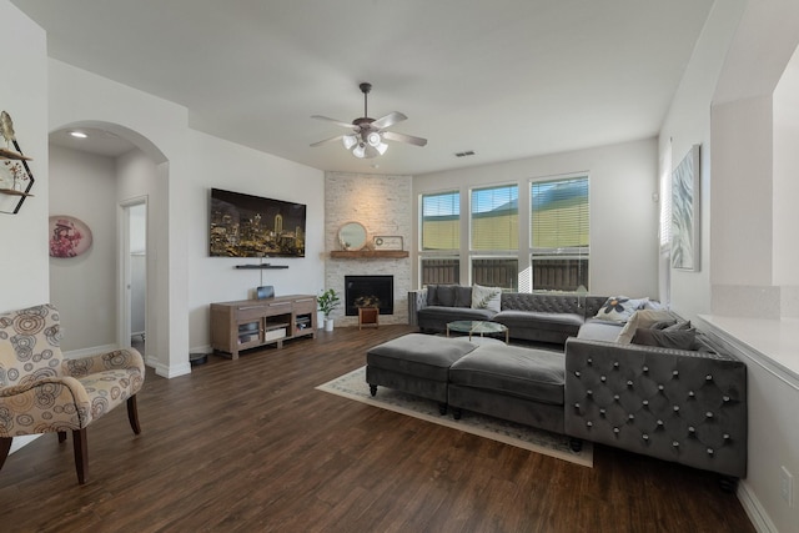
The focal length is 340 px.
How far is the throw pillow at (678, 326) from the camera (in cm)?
239.1
